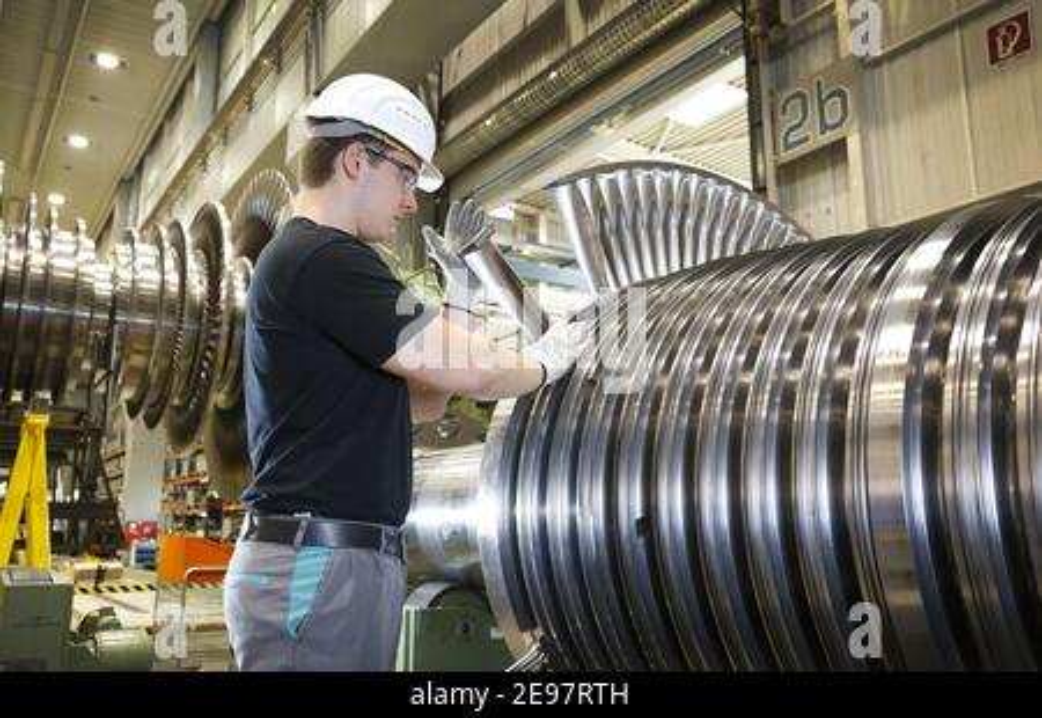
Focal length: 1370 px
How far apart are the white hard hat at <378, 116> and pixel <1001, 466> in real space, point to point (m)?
~1.26 m
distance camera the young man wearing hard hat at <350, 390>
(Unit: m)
It's roughly 2.40 m from the lens.
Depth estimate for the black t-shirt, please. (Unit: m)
I'd say 2.39 m.
